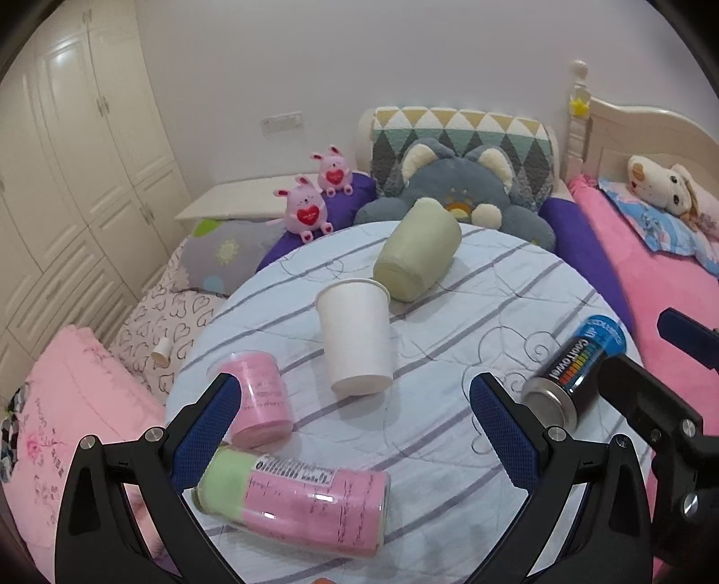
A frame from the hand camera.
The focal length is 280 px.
How far off is the white paper cup at (357,335) from the pink cup at (261,400) in m? Answer: 0.094 meters
What's the distance to the pink cup at (261,400) from the camera position in m? Answer: 0.199 meters
Does the camera see the spot at (477,198) at a greater distance than the white paper cup at (357,335)? Return a boolean. Answer: true
What distance separates the pale green cup at (418,256) from the camera in m? Answer: 0.279 meters
camera to the spot at (254,211) distance pls
[m] Answer: 1.116 meters
What distance separates the round striped table at (472,288) from the camera in m? Answer: 0.310 meters
What's the depth of the spot at (218,93) in this frame in m? Answer: 1.060 meters
